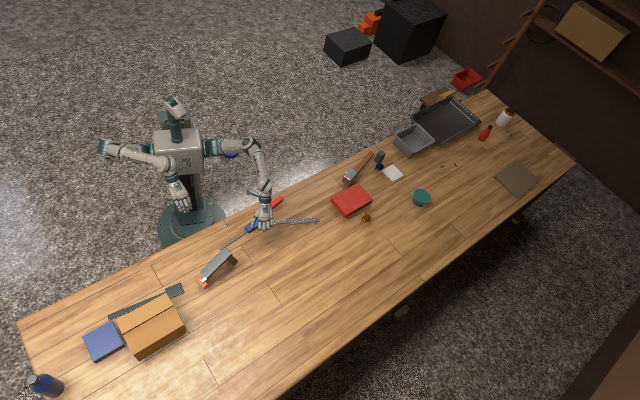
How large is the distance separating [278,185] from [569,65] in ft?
10.774

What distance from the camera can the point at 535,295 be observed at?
337.3 centimetres

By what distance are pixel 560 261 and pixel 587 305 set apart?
42.3cm

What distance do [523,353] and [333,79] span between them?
329.7cm

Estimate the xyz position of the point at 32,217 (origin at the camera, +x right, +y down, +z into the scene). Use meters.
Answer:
(-2.185, 0.133, 2.973)

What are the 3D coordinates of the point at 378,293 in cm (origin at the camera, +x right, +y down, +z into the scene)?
(32.1, 51.4, 214.8)

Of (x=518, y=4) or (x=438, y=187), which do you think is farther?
(x=518, y=4)

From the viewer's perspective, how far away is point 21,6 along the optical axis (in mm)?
4265

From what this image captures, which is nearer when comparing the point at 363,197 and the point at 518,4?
the point at 363,197

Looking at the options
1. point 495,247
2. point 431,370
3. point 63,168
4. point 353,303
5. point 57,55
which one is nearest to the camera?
point 353,303

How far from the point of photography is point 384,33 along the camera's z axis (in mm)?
4833

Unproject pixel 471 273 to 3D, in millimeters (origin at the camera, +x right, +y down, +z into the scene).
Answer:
(1310, 636, 3383)

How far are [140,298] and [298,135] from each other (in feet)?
7.877

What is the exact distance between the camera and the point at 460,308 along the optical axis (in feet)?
10.431

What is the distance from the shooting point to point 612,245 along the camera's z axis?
384.7 cm

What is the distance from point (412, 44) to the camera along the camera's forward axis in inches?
185.59

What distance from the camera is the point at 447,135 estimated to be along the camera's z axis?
296.3 cm

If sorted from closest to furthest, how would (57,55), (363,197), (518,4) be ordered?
1. (363,197)
2. (57,55)
3. (518,4)

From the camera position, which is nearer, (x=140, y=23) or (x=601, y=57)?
(x=601, y=57)

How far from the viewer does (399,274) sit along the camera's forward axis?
2.236m

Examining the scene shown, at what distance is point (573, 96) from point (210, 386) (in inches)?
175.51

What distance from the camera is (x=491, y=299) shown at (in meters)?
3.276

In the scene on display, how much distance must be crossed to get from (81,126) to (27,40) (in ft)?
4.489
